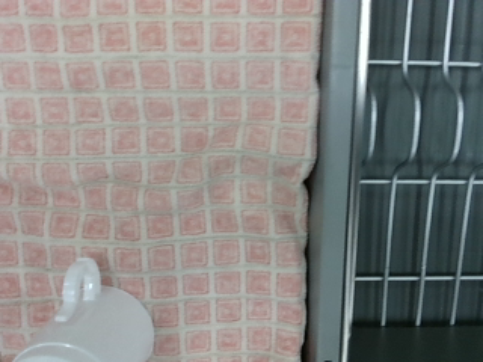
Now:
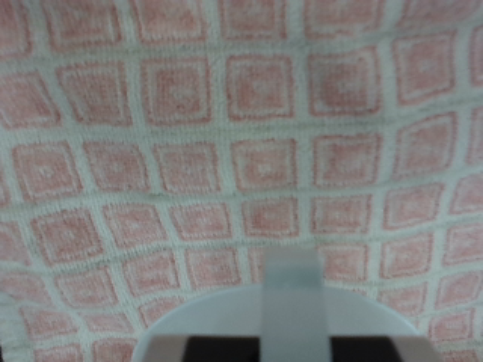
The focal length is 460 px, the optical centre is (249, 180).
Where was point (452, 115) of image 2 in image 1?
[171, 246]
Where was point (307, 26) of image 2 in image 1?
[112, 205]
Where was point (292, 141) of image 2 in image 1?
[105, 249]
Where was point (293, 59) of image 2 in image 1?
[108, 217]
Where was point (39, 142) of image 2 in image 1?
[3, 240]
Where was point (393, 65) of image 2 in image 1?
[145, 223]
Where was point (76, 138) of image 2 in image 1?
[19, 240]
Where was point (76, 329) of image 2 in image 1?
out of view
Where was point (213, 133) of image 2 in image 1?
[74, 242]
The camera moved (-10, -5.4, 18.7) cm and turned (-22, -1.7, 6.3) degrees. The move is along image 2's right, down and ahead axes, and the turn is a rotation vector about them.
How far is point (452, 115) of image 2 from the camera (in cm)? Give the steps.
In image 1: (171, 246)
Lens distortion: small
Corrected for the turn = (171, 246) rotated by (22, 1.7, -6.3) degrees = (182, 75)
Parallax in x = 182 - 452 = -270 px
Pixels from centre = 182 - 249 = -67 px
Depth = (focal length * move right - pixels from centre * move ahead) / parallax = (460 * (-10) - (-67) * 18.7) / (-270) = (-4600 - (-1252.9)) / (-270) = -3347.1 / (-270) = 12.4 cm
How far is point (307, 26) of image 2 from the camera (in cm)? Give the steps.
In image 1: (112, 205)
Lens distortion: small
Corrected for the turn = (112, 205) rotated by (22, 1.7, -6.3) degrees = (114, 39)
Parallax in x = 114 - 307 = -193 px
Pixels from centre = 114 - 249 = -135 px
Depth = (focal length * move right - pixels from centre * move ahead) / parallax = (460 * (-10) - (-135) * 18.7) / (-193) = (-4600 - (-2524.5)) / (-193) = -2075.5 / (-193) = 10.8 cm
